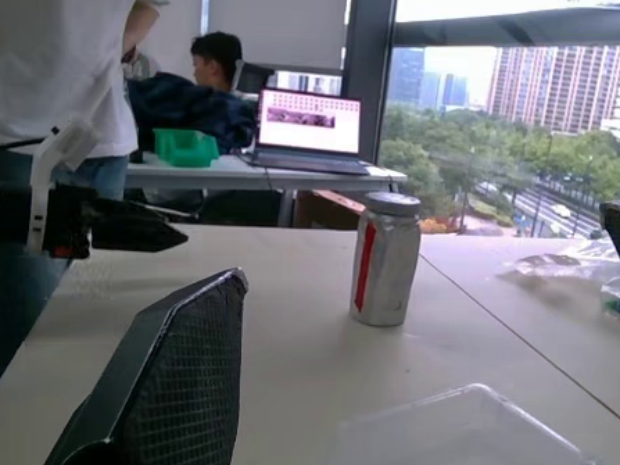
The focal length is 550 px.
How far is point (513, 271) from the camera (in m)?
0.689
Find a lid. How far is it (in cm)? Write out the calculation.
Location: (394, 204)
Edges: (367, 199), (419, 208)
Apparent size = sqrt((419 - 367)**2 + (208 - 199)**2) = 53 px
Actual size ~ 4.5 cm
Depth = focal length * actual size / apparent size = 550 * 4.5 / 53 = 46.7 cm
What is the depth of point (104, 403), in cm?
6.3
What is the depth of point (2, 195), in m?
0.397
